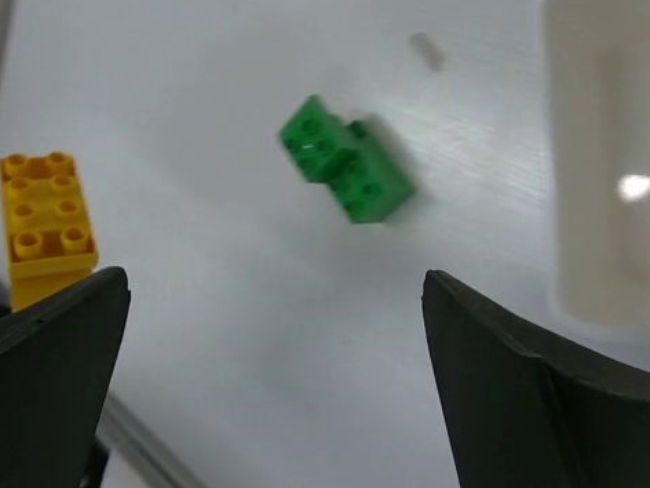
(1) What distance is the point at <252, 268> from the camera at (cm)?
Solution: 42.2 cm
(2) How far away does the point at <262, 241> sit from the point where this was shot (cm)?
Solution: 41.5 cm
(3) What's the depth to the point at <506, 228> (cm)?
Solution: 31.4 cm
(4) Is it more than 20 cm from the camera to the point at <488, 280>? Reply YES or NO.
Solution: YES
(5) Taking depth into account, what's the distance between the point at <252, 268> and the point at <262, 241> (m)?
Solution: 0.023 m
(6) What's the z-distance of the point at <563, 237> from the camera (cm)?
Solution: 21.3 cm
